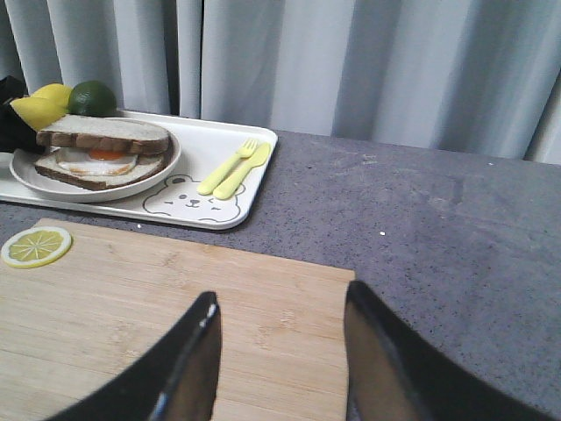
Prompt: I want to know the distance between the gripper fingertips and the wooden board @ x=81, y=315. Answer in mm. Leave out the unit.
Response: 287

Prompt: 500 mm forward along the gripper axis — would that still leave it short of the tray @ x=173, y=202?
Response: No

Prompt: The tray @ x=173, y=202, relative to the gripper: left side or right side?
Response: left

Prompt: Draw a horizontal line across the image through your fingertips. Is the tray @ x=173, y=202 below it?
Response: No

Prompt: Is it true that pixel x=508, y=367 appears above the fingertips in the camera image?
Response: No

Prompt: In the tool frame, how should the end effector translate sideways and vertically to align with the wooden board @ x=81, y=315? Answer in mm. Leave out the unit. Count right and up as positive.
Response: -161, -137

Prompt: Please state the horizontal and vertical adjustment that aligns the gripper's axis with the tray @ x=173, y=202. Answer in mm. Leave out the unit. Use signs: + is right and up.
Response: -129, -110

